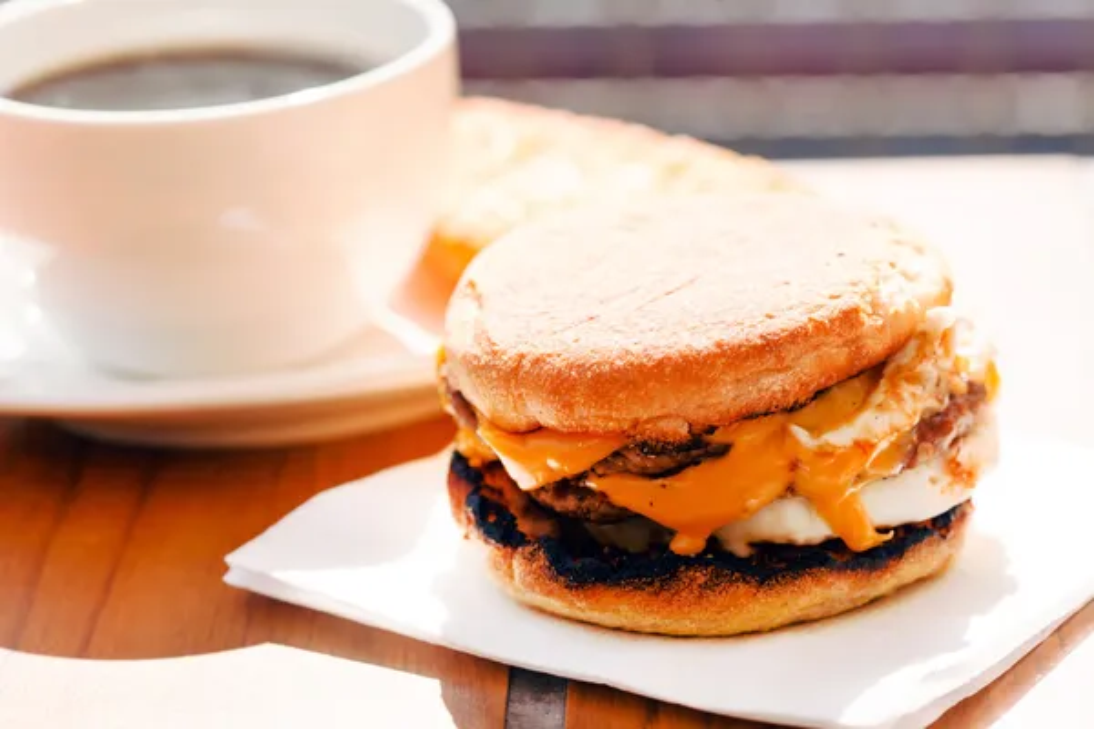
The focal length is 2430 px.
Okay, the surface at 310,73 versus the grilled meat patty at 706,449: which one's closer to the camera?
I'd say the grilled meat patty at 706,449.
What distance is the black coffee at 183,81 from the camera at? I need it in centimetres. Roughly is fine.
Its depth is about 55 centimetres.
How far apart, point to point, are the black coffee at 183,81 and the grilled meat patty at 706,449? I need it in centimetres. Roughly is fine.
My estimate is 18 centimetres.
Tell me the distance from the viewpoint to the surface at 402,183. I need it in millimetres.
Approximately 534 millimetres.
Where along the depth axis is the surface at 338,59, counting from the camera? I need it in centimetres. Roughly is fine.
Roughly 56 centimetres.
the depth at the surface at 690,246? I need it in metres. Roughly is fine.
Close to 0.46 metres.
